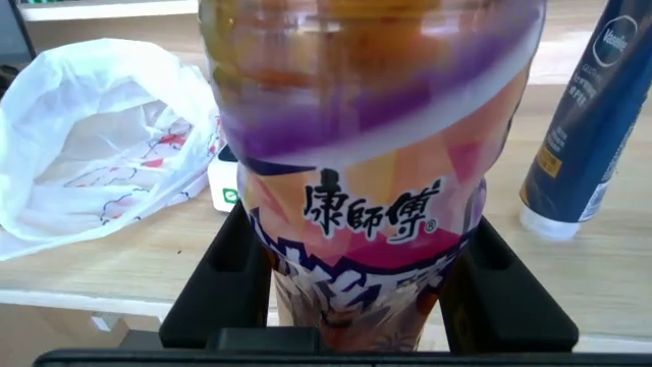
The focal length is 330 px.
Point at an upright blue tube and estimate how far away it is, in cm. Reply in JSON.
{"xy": [591, 122], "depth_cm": 23.2}
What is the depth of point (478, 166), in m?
0.068
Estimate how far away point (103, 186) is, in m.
0.413
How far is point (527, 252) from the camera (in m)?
0.292
